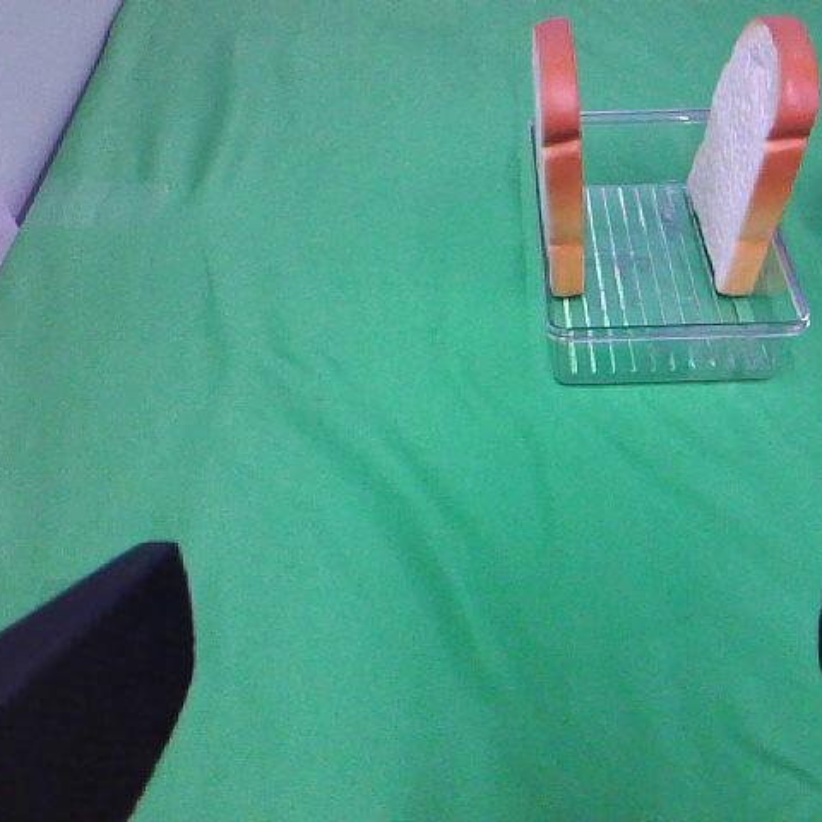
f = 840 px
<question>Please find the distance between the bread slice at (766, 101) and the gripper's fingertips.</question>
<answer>The gap is 14.6 inches.</answer>
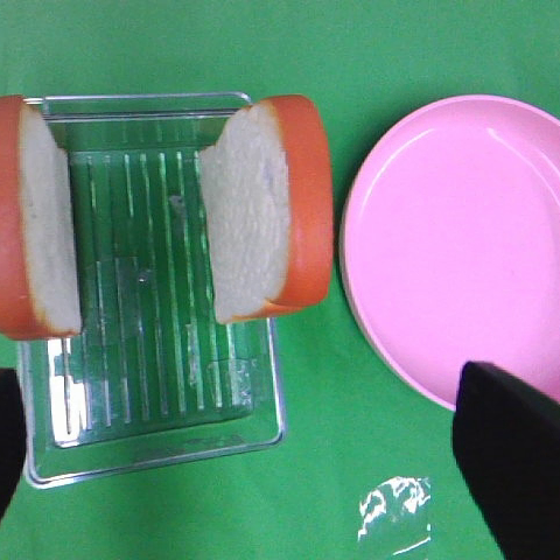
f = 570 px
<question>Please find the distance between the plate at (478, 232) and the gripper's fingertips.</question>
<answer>The gap is 12.9 inches.</answer>
